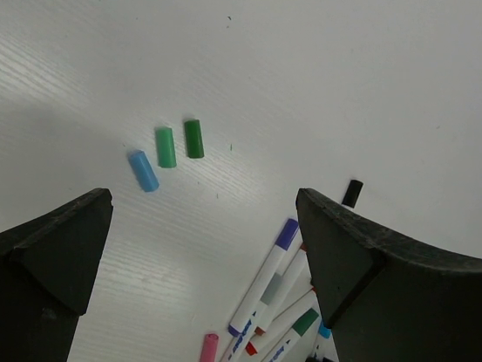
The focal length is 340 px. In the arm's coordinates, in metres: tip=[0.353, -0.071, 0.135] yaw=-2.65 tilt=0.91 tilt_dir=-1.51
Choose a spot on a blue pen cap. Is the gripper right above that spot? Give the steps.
Blue pen cap: at (139, 163)
Where the gripper would land: (135, 168)
Error right in the image ≈ 0.003 m
Error up in the image ≈ 0.004 m
Image right, in the arm's axes = (cos(yaw), sin(yaw)) = (cos(-2.65), sin(-2.65)) = (-0.882, -0.472)
Image up, in the arm's axes = (-sin(yaw), cos(yaw)) = (0.472, -0.882)
Move = error right × image right + error up × image up = 0.003 × (-0.882, -0.472) + 0.004 × (0.472, -0.882) = (-0.001, -0.005) m
New position = tip + move = (0.353, -0.071) + (-0.001, -0.005) = (0.352, -0.076) m
Length of the move = √((-0.001)² + (-0.005)²) = 0.005 m
Lined up (within 0.02 m)? 0.005 < 0.02, so yes
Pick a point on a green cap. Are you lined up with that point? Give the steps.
Green cap: at (308, 318)
Where the gripper would land: (135, 168)
Error right in the image ≈ 0.178 m
Error up in the image ≈ -0.171 m
Image right, in the arm's axes = (cos(yaw), sin(yaw)) = (cos(-2.65), sin(-2.65)) = (-0.882, -0.472)
Image up, in the arm's axes = (-sin(yaw), cos(yaw)) = (0.472, -0.882)
Move = error right × image right + error up × image up = 0.178 × (-0.882, -0.472) + (-0.171) × (0.472, -0.882) = (-0.238, 0.067) m
New position = tip + move = (0.353, -0.071) + (-0.238, 0.067) = (0.115, -0.004) m
Length of the move = √((-0.238)² + 0.067²) = 0.247 m
Lined up (within 0.02 m)? 0.247 ≥ 0.02, so no
